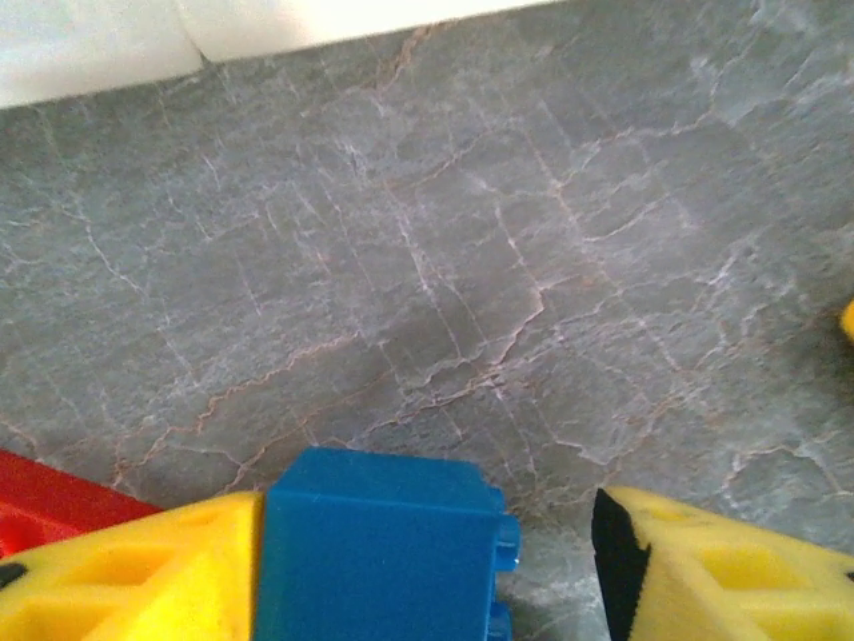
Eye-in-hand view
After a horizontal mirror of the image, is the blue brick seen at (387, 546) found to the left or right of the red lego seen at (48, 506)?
left

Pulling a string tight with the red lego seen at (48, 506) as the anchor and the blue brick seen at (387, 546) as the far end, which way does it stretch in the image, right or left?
right

